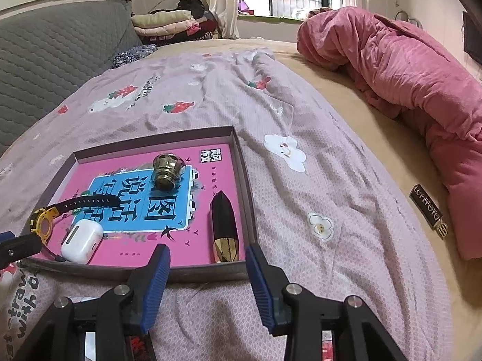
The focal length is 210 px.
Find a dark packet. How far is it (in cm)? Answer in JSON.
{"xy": [141, 350], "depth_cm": 14.1}
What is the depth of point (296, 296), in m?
0.070
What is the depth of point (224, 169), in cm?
28.4
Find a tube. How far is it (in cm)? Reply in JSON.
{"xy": [224, 226], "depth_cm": 19.4}
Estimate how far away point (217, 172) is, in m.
0.283
